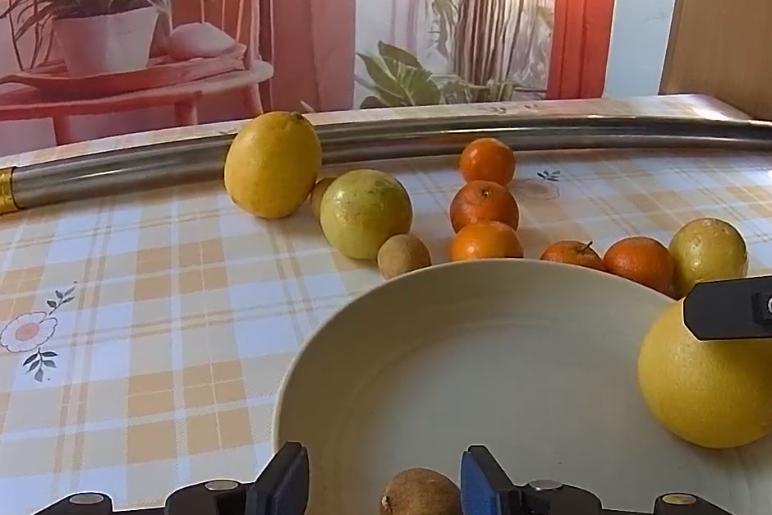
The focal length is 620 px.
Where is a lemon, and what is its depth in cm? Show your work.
Location: (271, 166)
Edge pixels: (255, 215), (290, 112)
Span in the image = √((290 − 255)² + (215 − 112)²) = 109 px
True span ≈ 6.1 cm
Depth = focal length × true span / span in the image = 620 × 6.1 / 109 = 34.7 cm
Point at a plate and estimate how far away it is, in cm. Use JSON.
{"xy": [517, 359], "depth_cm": 25.6}
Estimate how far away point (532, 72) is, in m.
0.832
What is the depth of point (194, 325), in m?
0.278
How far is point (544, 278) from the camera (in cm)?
27.5
